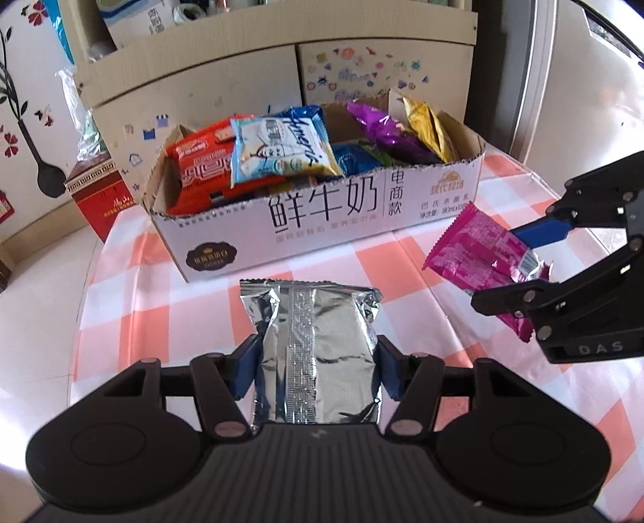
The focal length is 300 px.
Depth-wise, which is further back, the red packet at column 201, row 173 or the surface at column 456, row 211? the surface at column 456, row 211
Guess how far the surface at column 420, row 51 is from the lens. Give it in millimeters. The camera is 306 mm from the surface at column 420, row 51.
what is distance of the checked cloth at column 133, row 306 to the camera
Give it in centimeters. That's 23.4 cm.
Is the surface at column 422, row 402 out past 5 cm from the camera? Yes
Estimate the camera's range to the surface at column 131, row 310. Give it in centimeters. Roughly 23.1 cm from the viewpoint.
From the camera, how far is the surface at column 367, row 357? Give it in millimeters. Somewhere near 130 mm.
